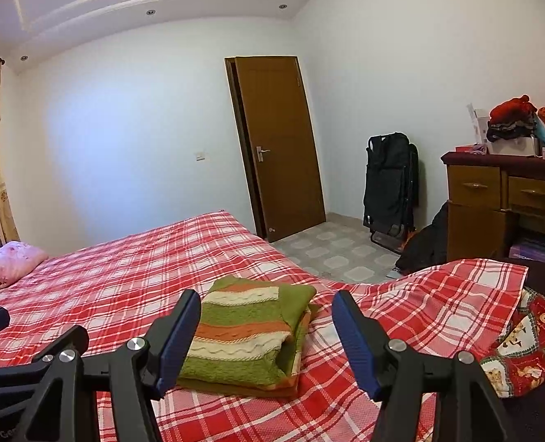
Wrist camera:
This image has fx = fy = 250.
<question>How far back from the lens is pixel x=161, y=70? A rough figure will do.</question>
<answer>approximately 205 cm</answer>
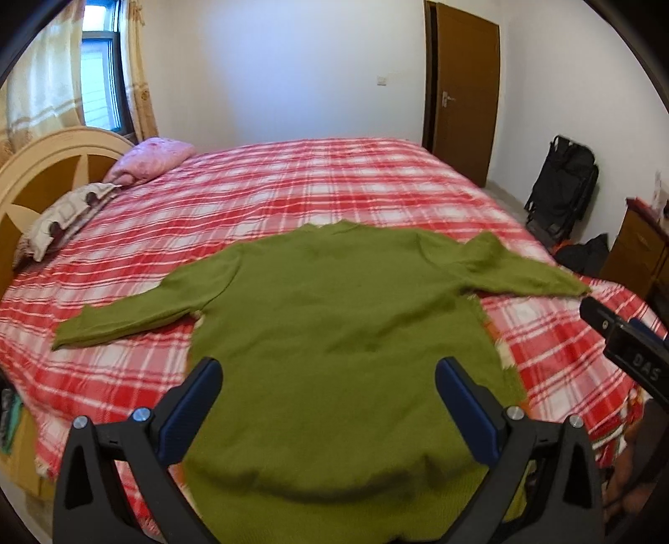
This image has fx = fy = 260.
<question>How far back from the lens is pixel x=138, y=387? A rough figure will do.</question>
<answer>approximately 24 cm</answer>
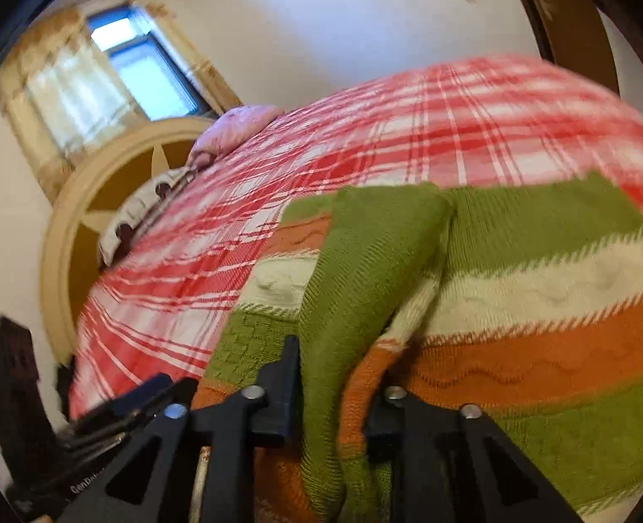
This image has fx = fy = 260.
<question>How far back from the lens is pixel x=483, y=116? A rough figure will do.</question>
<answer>approximately 26 cm</answer>
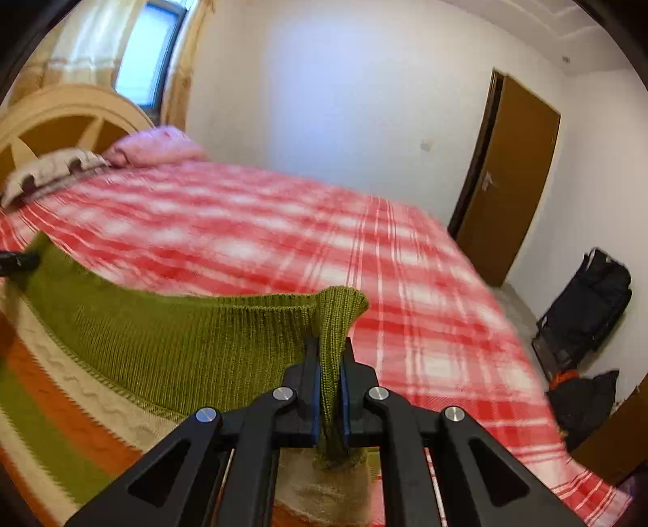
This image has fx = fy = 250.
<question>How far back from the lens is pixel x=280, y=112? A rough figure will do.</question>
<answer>approximately 172 cm</answer>
